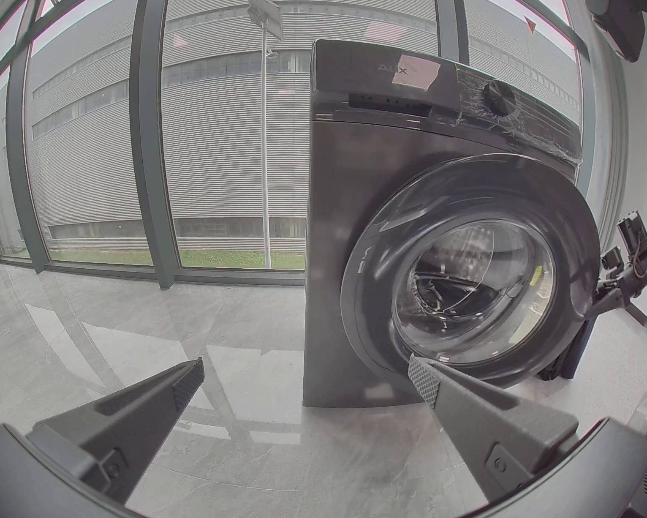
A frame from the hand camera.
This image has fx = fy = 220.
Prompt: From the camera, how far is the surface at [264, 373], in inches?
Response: Roughly 26.8 inches.

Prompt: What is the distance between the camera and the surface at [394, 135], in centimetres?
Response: Roughly 27.5 centimetres.

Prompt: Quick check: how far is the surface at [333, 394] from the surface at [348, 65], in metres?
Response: Roughly 0.690 metres.

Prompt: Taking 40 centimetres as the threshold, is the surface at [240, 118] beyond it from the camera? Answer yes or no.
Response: Yes.

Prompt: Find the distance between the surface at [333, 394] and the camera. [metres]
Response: Roughly 0.539 metres.

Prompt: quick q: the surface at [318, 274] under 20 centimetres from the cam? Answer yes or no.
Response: No.

